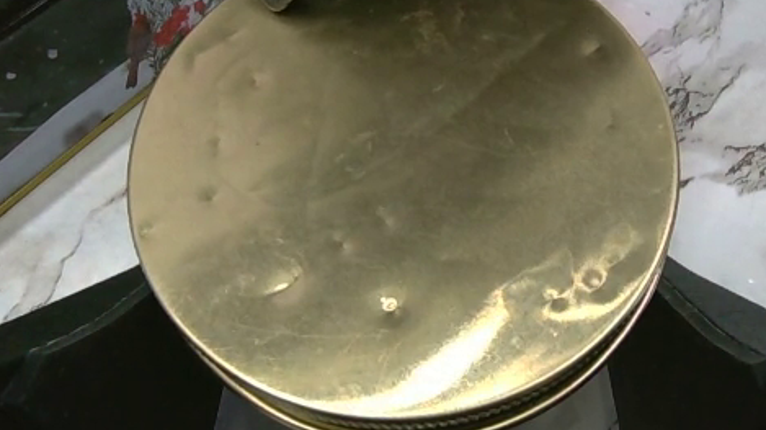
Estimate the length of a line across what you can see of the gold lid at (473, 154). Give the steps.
Real size ~ 7.9 cm
Opposite edges: (149, 280), (658, 84)
Apparent size = sqrt((658 - 149)**2 + (280 - 84)**2) = 545 px
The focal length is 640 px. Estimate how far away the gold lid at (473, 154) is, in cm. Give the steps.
Distance from the camera = focal length * real size / apparent size = 640 * 7.9 / 545 = 9.3 cm
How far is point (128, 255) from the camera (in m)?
0.156
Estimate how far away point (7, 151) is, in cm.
15.3
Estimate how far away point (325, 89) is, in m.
0.099
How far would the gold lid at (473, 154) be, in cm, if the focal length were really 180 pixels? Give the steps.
Distance from the camera = focal length * real size / apparent size = 180 * 7.9 / 545 = 2.6 cm
